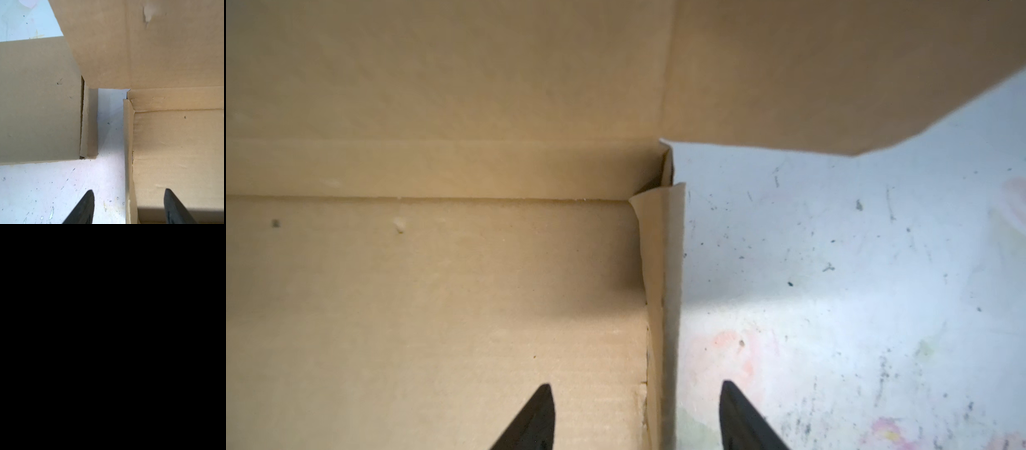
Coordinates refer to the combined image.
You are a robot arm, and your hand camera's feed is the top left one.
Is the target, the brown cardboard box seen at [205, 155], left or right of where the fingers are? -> right
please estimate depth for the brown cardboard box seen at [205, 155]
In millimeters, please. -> 191 mm
